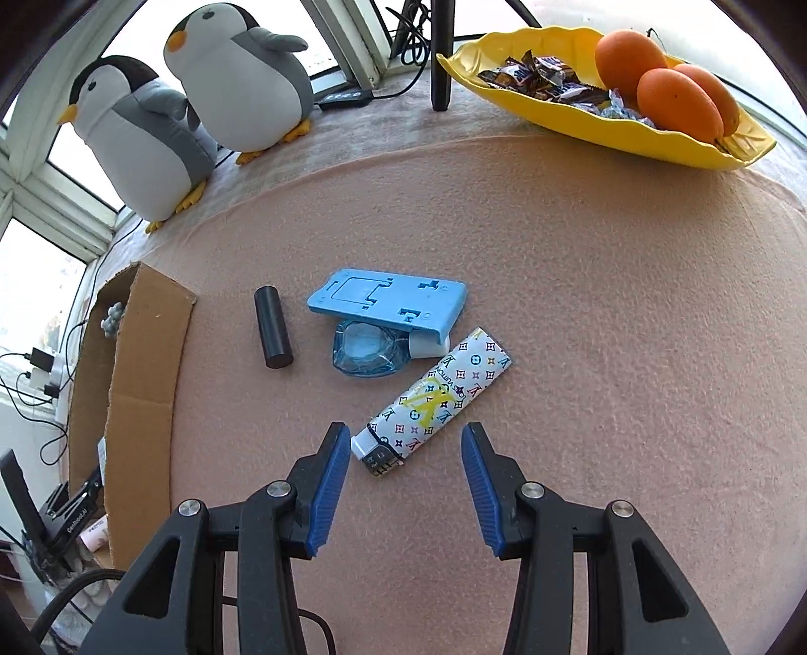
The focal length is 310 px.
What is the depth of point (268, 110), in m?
0.222
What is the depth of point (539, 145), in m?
0.169
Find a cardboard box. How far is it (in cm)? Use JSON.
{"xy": [138, 374], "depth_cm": 16.5}
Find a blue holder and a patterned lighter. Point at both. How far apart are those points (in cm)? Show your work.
Blue holder: pixel (407, 303), depth ~ 14.3 cm
Patterned lighter: pixel (469, 369), depth ~ 13.2 cm
Gap across the image ~ 4.0 cm
Depth gap = 14.3 - 13.2 = 1.1 cm
Distance = sqrt(gap across the image**2 + depth gap**2) = sqrt(4.0**2 + 1.1**2) = 4.1 cm
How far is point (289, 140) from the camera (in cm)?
26.4
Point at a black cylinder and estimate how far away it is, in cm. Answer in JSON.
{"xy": [278, 355], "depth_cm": 16.3}
